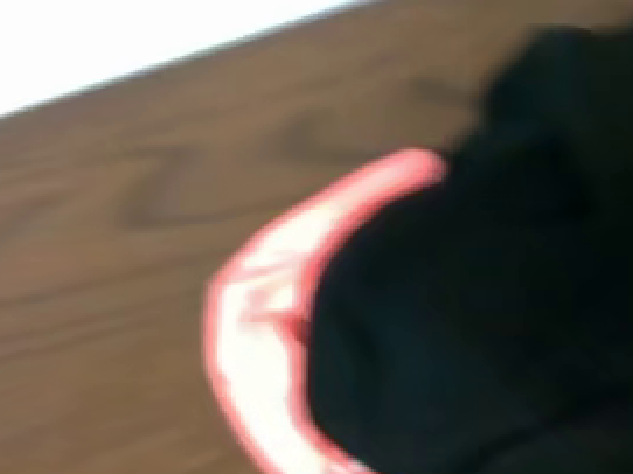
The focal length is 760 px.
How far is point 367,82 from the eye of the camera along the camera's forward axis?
42.9 centimetres

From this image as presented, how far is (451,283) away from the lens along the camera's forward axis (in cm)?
28.1

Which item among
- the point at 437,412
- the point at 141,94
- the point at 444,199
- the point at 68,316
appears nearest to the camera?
the point at 437,412

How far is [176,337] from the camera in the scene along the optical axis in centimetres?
39.6

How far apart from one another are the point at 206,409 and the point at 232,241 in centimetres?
8.8

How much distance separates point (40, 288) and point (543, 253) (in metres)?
0.278

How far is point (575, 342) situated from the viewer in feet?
0.816

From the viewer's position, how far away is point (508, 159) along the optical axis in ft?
0.969

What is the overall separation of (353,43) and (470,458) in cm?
26.3

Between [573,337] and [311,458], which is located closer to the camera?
[573,337]

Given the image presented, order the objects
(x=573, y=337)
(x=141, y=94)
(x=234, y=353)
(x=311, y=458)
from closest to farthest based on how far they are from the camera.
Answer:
(x=573, y=337), (x=311, y=458), (x=234, y=353), (x=141, y=94)

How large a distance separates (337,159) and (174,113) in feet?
0.344

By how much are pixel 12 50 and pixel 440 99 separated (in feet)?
0.758

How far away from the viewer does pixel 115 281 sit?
42.1cm

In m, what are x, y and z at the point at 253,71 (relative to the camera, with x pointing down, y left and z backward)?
(-0.094, 0.033, -0.455)

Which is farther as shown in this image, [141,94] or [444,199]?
[141,94]

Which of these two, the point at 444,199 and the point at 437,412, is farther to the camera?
the point at 444,199

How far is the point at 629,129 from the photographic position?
0.920 ft

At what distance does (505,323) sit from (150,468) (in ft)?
0.638

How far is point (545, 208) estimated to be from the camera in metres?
0.276

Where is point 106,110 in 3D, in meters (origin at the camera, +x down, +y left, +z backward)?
(-0.071, 0.116, -0.473)

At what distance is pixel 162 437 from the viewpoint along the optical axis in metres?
0.375

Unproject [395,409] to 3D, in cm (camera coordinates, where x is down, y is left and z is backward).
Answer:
(6.5, -3.0, -28.3)
